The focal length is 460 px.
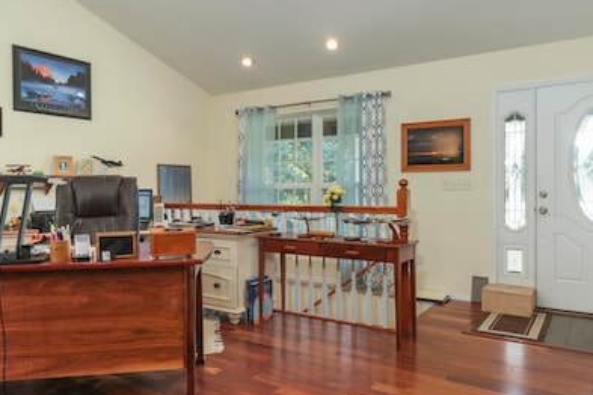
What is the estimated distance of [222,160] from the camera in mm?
6238

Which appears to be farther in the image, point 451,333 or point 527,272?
point 527,272

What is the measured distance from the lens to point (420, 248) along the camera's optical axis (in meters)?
4.84

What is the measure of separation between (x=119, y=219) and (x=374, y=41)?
2.91m

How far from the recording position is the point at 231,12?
448 centimetres

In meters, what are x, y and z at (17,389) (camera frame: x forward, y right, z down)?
(2.68, -1.59, 1.10)

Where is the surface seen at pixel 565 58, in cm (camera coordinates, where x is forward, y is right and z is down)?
(409, 241, -125)

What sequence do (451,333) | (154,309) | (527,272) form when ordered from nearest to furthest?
(154,309)
(451,333)
(527,272)

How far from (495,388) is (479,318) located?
1.43 metres

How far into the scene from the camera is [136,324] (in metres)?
2.42

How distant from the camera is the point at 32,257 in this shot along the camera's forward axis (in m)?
2.36

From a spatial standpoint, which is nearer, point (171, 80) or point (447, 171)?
point (447, 171)

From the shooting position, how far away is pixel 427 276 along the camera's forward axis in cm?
478

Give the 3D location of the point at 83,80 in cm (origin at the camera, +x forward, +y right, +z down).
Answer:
(485, -218, -120)

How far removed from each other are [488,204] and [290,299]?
214cm

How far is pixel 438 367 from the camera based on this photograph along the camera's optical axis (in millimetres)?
2918

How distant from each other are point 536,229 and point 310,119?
2783mm

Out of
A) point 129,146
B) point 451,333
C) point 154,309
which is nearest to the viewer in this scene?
point 154,309

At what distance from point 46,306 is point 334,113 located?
3843 mm

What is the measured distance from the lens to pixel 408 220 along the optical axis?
3.47 m

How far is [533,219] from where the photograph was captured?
4252mm

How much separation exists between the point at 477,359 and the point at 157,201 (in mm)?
3791

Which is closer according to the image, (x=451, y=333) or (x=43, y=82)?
(x=451, y=333)
